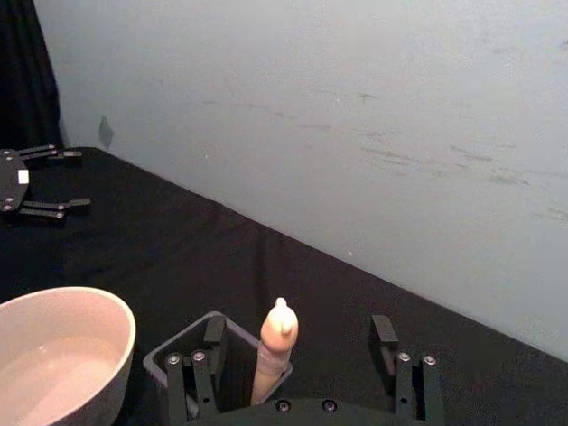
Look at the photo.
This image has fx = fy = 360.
Query: Need to know if pixel x=342, y=264 is further from the camera than pixel x=464, y=40.
Result: yes
Query: Next, the distance between pixel x=357, y=201 and pixel x=395, y=145. Answer in cm.
Result: 9.0 cm
Query: Relative to pixel x=357, y=201, how far back does pixel x=79, y=61 sit, in cm?
Result: 30.3 cm
Query: How far away from the viewer does pixel x=47, y=64 sit, in cm?
Result: 84.1 cm
Query: For the log: distance between pixel x=79, y=61 and pixel x=47, y=64, in cm?
Result: 14.6 cm
Query: what is distance of pixel x=395, y=145 to the camera
Answer in cm.
Result: 40.4 cm
Query: How long would a straight line from pixel x=342, y=264 to pixel x=464, y=40 be, in cm?
Result: 29.2 cm
Query: please estimate depth for pixel x=544, y=304
Answer in cm.
Result: 36.6 cm
